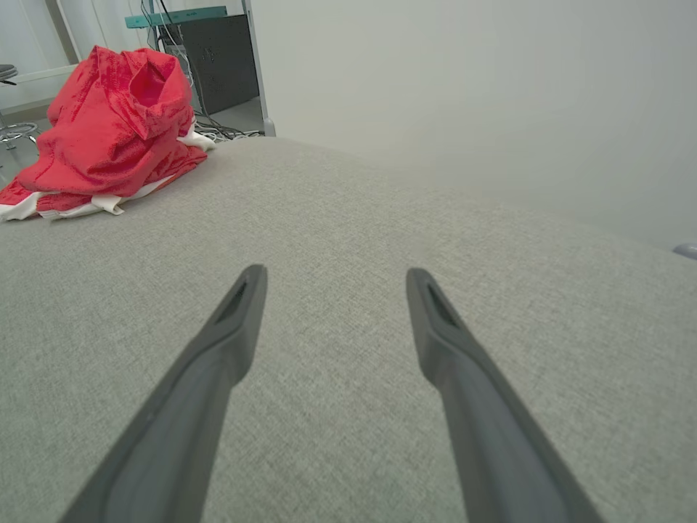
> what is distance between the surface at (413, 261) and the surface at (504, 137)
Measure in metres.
0.444 m
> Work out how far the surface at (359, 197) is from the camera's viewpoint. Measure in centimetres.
35.2 cm
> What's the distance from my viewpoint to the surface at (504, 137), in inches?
23.1 in
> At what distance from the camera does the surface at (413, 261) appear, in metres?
0.257 m
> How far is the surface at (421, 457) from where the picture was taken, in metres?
0.145 m
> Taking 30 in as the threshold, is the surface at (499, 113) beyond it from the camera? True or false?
false
